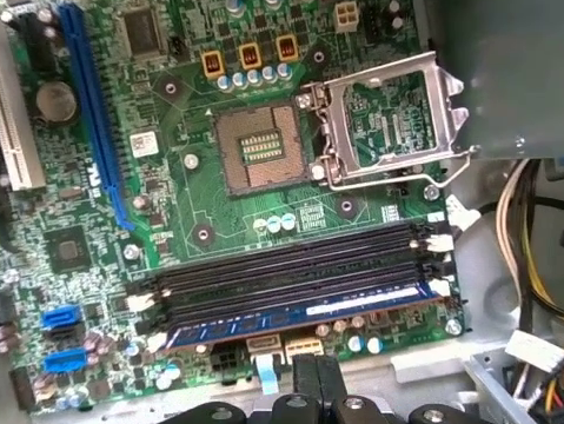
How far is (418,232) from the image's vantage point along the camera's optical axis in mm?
225

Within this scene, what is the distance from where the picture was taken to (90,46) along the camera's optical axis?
0.230 m

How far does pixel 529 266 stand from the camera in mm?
241

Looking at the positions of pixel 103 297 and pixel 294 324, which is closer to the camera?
pixel 294 324

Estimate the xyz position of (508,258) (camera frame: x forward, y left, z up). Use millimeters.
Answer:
(245, -120, -25)

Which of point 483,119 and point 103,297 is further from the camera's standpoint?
point 103,297

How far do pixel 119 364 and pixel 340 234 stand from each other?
0.453 ft

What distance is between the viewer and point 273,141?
234mm

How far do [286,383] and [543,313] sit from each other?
141mm

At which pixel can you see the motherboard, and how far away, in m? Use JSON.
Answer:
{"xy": [200, 209], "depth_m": 0.239}

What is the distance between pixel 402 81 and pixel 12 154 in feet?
0.634

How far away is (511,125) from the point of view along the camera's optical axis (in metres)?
0.172

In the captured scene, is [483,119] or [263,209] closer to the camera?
[483,119]

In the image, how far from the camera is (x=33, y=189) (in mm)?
240

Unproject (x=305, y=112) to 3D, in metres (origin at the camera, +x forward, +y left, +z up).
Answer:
(0.232, -0.012, 0.049)

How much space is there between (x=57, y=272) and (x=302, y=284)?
0.129 m

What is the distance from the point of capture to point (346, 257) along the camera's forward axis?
0.771ft

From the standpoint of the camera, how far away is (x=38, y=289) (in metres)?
0.244
